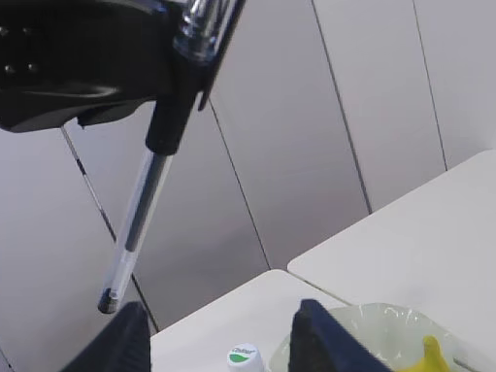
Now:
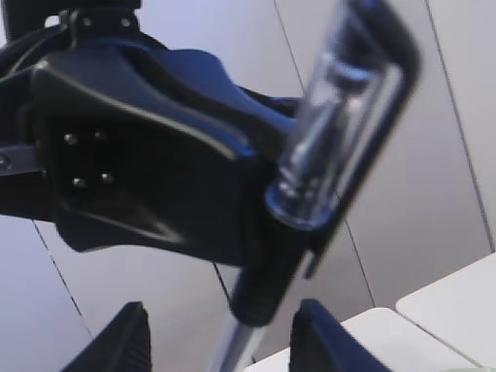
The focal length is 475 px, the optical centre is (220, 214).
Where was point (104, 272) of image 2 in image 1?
out of view
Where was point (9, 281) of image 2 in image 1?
out of view
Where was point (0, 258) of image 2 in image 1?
out of view
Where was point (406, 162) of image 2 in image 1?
[294, 140]
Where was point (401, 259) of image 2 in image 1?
[294, 231]
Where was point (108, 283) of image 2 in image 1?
[3, 272]
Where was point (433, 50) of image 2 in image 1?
[313, 35]
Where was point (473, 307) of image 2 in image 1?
[350, 260]
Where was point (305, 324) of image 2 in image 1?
on the gripper
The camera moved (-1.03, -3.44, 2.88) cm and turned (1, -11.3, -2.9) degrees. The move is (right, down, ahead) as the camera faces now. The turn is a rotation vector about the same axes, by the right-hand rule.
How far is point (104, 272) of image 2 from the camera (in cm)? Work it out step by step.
Match in image 1: out of view, so can't triangulate
Depth by eye ≈ 126.3 cm
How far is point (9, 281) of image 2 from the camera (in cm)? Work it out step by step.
Match in image 1: out of view, so can't triangulate
Depth by eye ≈ 120.1 cm
